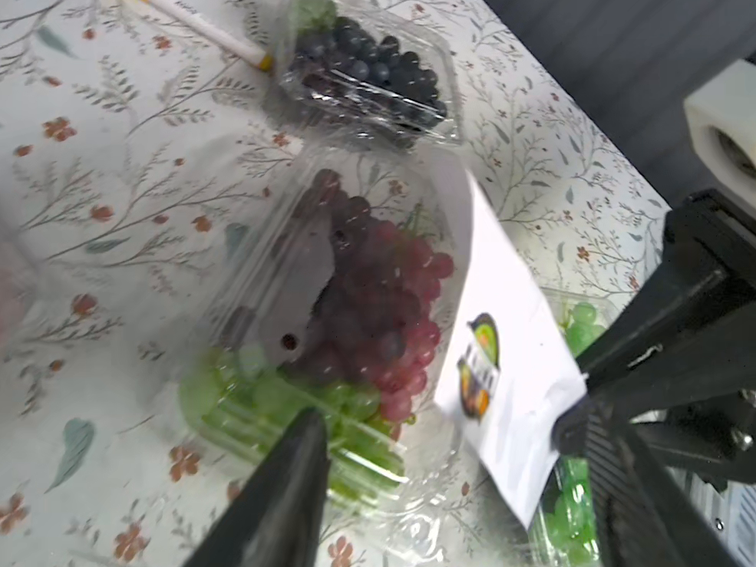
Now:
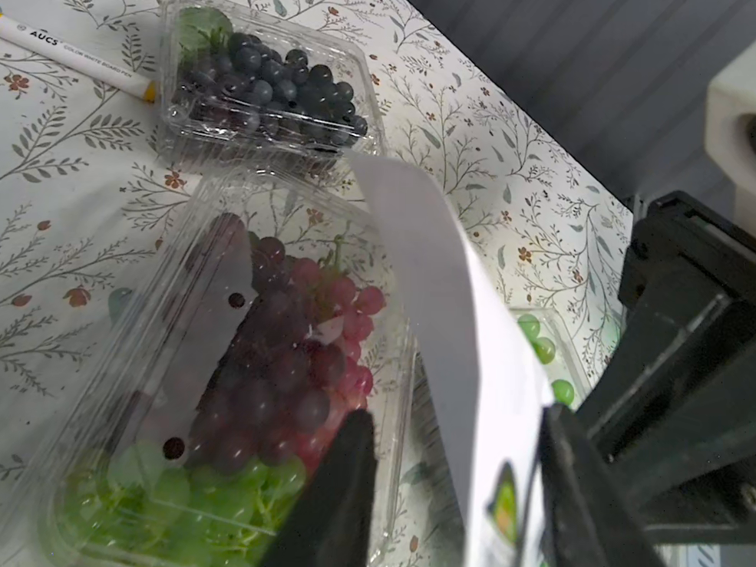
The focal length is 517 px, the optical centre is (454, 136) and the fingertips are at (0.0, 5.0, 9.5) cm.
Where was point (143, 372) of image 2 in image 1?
[258, 294]
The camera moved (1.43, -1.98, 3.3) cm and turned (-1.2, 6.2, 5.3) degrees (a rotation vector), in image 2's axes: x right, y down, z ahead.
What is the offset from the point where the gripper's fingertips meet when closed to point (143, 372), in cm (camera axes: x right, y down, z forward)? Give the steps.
In image 1: (258, 294)
Lens distortion: small
Corrected for the turn = (258, 294) rotated by (1.2, -6.2, -5.3) degrees = (209, 310)
Disparity in x = 209 - 143 = 66 px
Pixels from centre = 209 - 454 = -245 px
Depth = (focal length × move right - pixels from centre × move ahead) / disparity = (517 × 1.43 - (-245) × 3.3) / 66 = (739.31 - (-808.5)) / 66 = 1547.81 / 66 = 23.5 cm
Right of the camera ≈ -14.1 cm
Down from the camera ≈ 10.1 cm
Offset = (right, down, depth) - fingertips = (-14.1, 10.1, 23.5) - (0.0, 5.0, 9.5) = (-14.1, 5.1, 14.0) cm
Between the fingers? no
